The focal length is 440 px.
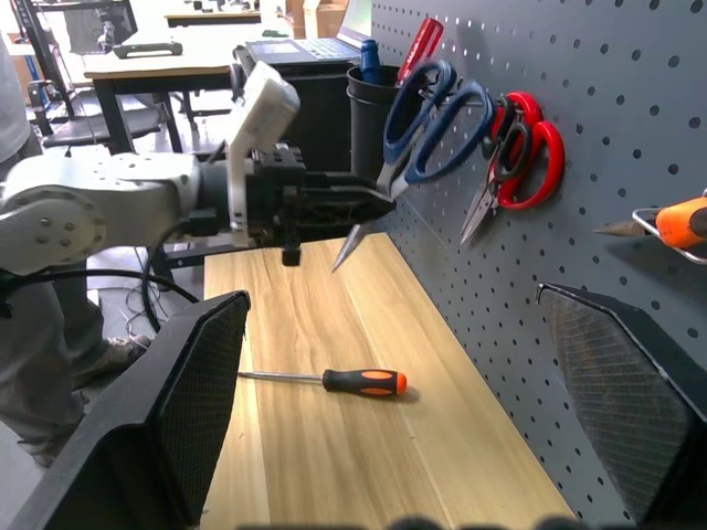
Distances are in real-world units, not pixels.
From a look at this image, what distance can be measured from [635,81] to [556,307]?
20.4 centimetres

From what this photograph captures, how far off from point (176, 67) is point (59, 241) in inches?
39.53

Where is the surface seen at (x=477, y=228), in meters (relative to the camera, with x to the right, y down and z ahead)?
(0.126, -0.036, 0.418)

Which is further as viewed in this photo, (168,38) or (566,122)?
(168,38)

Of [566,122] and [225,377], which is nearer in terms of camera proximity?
[225,377]

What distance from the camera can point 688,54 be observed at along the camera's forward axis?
0.204 m

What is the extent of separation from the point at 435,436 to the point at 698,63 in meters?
0.331

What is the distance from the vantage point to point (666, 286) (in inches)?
9.23

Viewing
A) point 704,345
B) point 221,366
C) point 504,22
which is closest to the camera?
point 221,366

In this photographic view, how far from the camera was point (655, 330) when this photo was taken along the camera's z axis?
0.074 meters

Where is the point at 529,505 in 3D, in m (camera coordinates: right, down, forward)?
(0.146, 0.192, 0.344)

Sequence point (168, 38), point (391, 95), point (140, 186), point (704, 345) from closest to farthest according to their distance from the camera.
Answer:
point (704, 345)
point (140, 186)
point (391, 95)
point (168, 38)

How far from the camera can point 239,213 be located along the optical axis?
286mm

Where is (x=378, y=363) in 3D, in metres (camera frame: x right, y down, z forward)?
(0.034, 0.107, 0.472)

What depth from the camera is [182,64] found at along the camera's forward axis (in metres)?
1.135

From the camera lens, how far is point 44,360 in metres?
0.897

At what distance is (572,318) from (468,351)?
0.399 meters

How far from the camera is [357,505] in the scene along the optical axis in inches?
13.75

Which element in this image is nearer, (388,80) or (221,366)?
(221,366)

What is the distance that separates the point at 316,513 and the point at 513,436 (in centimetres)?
18.7

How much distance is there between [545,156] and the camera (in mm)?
307

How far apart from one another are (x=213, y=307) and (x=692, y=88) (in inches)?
9.59

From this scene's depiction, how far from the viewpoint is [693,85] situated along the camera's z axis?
0.205 meters
